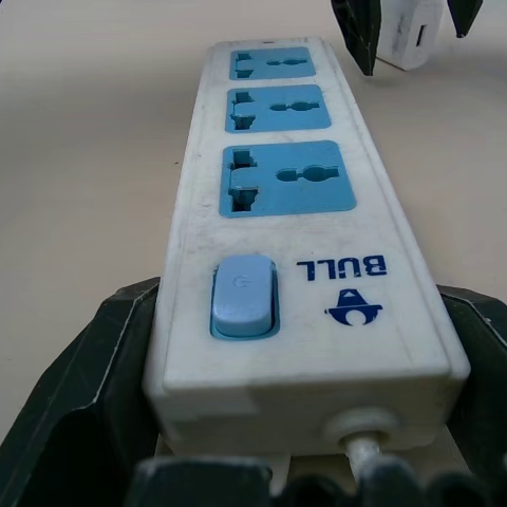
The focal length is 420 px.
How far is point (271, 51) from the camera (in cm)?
16.9
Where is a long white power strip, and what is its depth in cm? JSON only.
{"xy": [303, 333], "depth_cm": 7.0}
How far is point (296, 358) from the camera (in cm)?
6.7
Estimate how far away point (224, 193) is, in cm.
10.0
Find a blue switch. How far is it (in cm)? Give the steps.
Pixel: (245, 282)
Edges: (212, 297), (276, 297)
Size in pixels = 276 - 212 = 64 px
Physical size: about 1.1 cm
Distance = focal length * physical size / size in pixels = 420 * 1.1 / 64 = 7.2 cm
